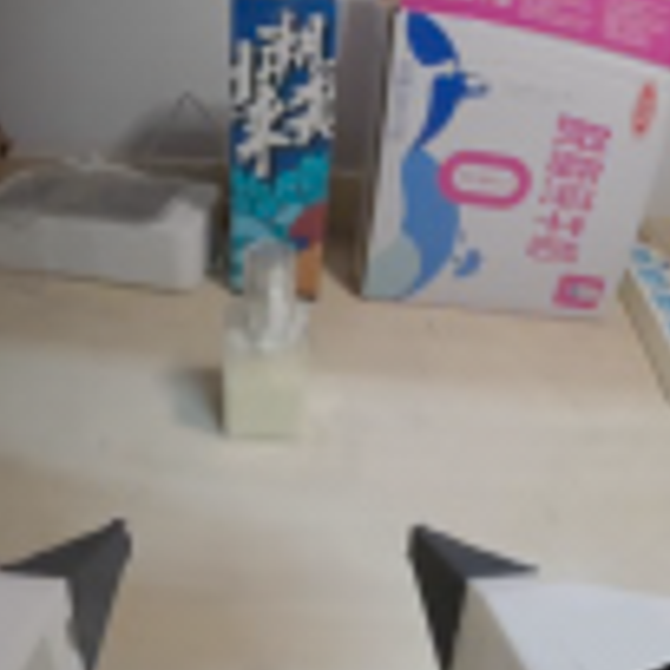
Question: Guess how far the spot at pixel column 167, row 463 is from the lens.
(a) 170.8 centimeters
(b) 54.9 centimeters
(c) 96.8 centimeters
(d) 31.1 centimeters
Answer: d

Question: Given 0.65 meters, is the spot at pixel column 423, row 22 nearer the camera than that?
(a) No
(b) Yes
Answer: b

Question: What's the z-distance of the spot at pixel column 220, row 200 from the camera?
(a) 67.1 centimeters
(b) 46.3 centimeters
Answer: b

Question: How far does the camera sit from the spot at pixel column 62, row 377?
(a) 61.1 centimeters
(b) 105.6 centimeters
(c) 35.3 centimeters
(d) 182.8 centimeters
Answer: c

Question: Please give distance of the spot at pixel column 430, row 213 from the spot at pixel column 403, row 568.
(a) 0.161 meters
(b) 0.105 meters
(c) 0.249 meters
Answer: c

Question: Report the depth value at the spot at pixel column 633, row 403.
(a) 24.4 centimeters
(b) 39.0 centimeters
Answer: b

